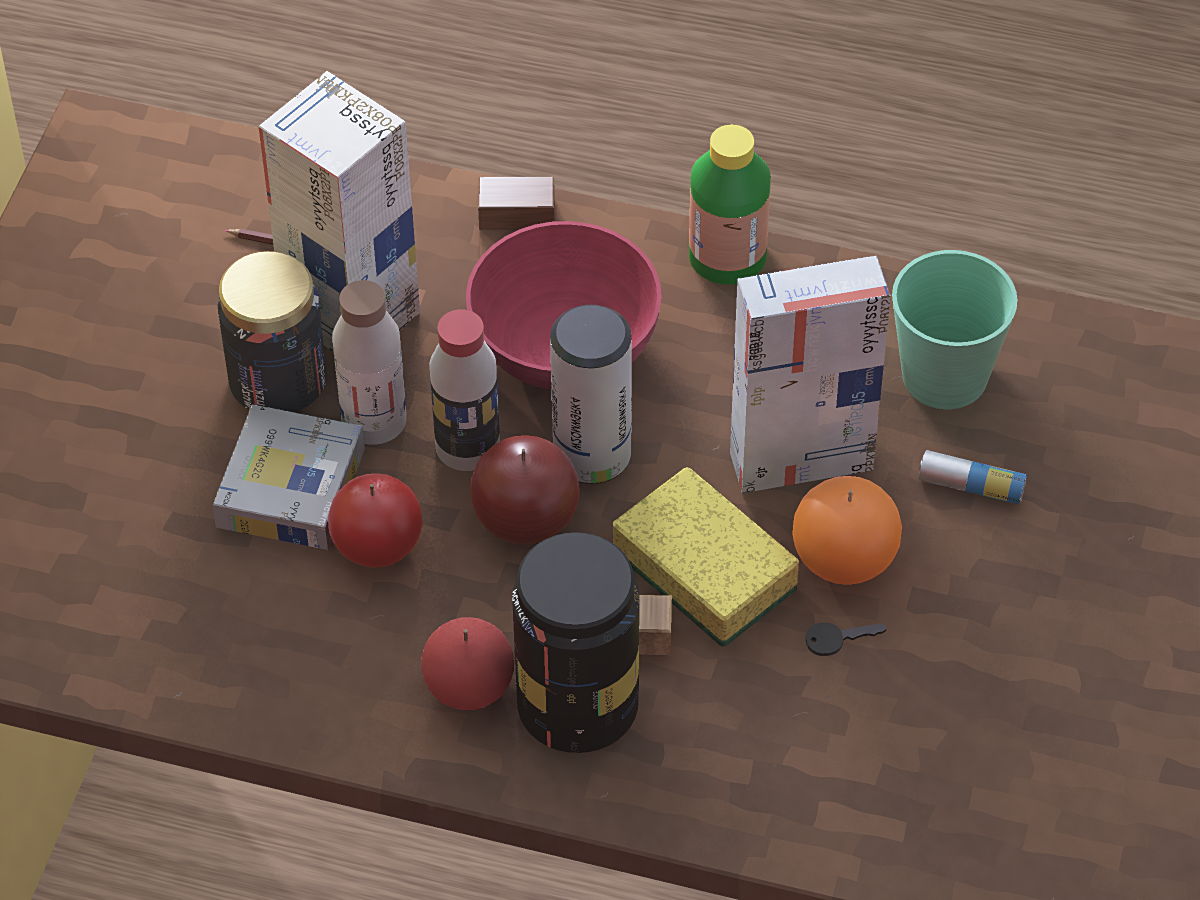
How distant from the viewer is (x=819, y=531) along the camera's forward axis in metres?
2.153

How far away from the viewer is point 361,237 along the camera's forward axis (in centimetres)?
221.7

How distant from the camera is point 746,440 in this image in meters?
2.195

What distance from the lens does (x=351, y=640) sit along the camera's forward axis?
2.171 metres

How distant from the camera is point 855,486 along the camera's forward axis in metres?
2.165

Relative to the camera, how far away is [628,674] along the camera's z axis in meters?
2.070

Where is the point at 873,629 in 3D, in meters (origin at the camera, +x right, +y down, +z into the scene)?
(0.179, 0.118, 2.171)

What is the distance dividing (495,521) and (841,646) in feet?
0.791

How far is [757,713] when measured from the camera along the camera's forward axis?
7.006ft

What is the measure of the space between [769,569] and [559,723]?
0.599 ft

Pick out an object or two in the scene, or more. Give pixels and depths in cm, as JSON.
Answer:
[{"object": "jar", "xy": [272, 332], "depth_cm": 221.0}]

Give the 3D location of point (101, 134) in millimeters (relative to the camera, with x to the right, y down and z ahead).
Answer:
(-368, -233, 2444)

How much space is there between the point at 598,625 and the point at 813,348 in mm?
253

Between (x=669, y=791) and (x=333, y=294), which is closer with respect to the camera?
(x=669, y=791)

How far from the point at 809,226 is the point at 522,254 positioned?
1.186m

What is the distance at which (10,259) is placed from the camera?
7.781 feet

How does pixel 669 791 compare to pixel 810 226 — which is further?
pixel 810 226

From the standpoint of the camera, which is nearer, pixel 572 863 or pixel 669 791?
pixel 669 791
